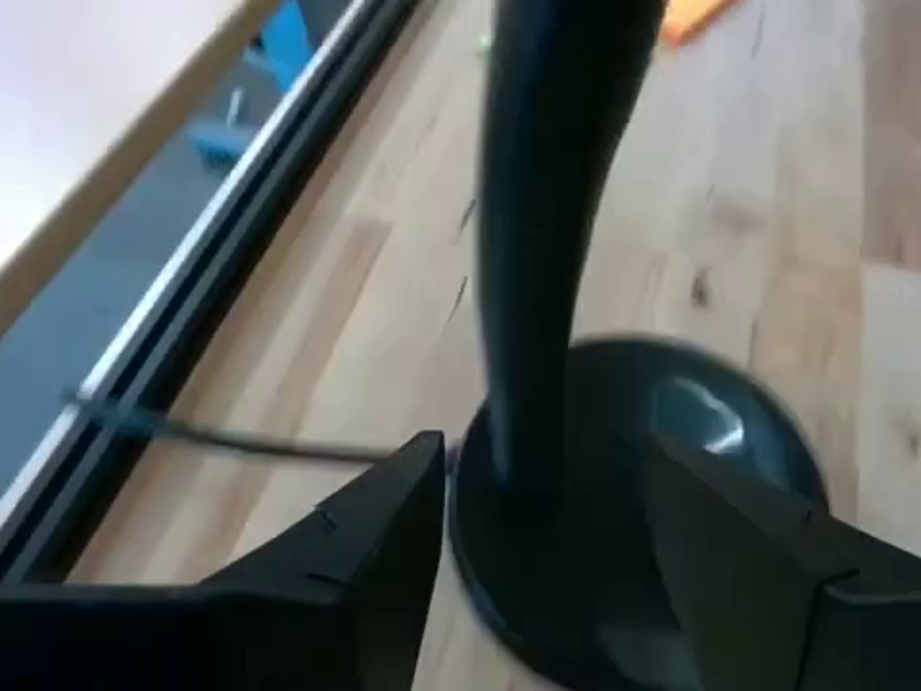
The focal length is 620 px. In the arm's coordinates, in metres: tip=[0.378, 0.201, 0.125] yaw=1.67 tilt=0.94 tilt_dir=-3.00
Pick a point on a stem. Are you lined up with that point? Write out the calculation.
Stem: pixel (538, 250)
Going straight down, the gripper lands at: (549, 587)
Error right in the picture: about -0.002 m
Error up in the picture: about 0.022 m
Picture right, in the arm's axes = (cos(yaw), sin(yaw)) = (cos(1.67), sin(1.67)) = (-0.099, 0.995)
Picture up, in the arm's axes = (-sin(yaw), cos(yaw)) = (-0.995, -0.099)
Move = error right * picture right + error up * picture up = -0.002 * (-0.099, 0.995) + 0.022 * (-0.995, -0.099) = (-0.022, -0.004) m
Goal = tip + move = (0.378, 0.201) + (-0.022, -0.004) = (0.356, 0.197) m
Length of the move = sqrt((-0.022)^2 + (-0.004)^2) = 0.022 m
Lined up (within 0.02 m)? 0.022 >= 0.02, so no
